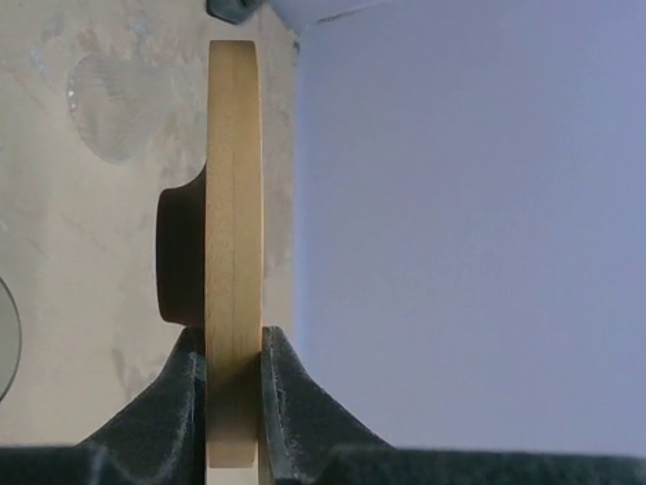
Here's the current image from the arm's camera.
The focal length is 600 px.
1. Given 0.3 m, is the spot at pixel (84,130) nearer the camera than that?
nope
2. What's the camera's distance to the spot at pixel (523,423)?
0.683 m
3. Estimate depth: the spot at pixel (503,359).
0.711 m
